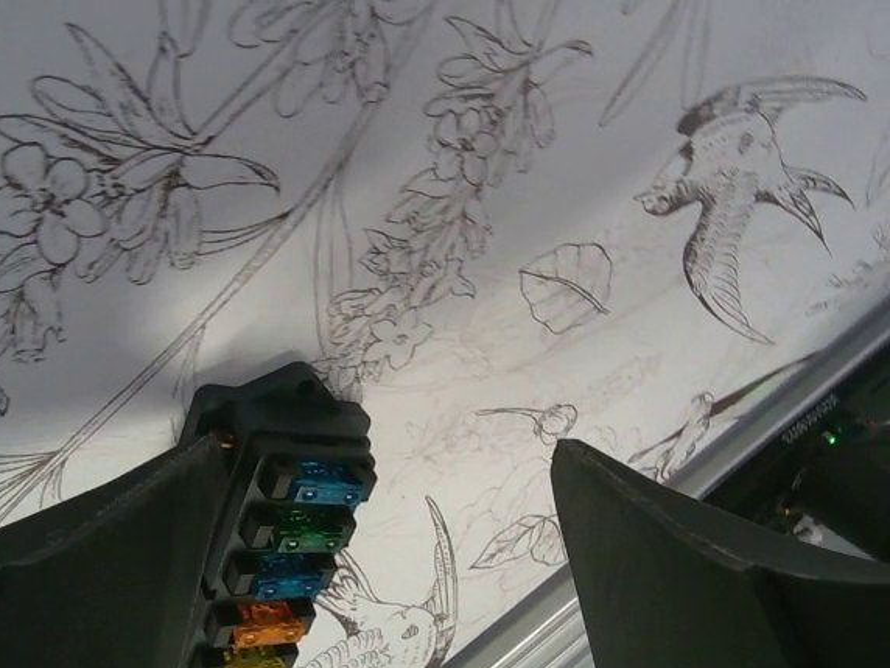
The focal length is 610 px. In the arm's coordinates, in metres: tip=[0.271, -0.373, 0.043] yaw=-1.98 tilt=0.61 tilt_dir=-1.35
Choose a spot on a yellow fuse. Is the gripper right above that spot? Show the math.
Yellow fuse: pixel (255, 665)
Spot straight below the gripper: (336, 414)
Error right in the image ≈ -0.036 m
Error up in the image ≈ -0.061 m
Image right, in the arm's axes = (cos(yaw), sin(yaw)) = (cos(-1.98), sin(-1.98)) = (-0.398, -0.917)
Image up, in the arm's axes = (-sin(yaw), cos(yaw)) = (0.917, -0.398)
Move = error right × image right + error up × image up = -0.036 × (-0.398, -0.917) + (-0.061) × (0.917, -0.398) = (-0.042, 0.057) m
Target = tip + move = (0.271, -0.373) + (-0.042, 0.057) = (0.229, -0.316) m
Distance to move = √((-0.042)² + 0.057²) = 0.071 m
Lined up (within 0.02 m)? 0.071 ≥ 0.02, so no
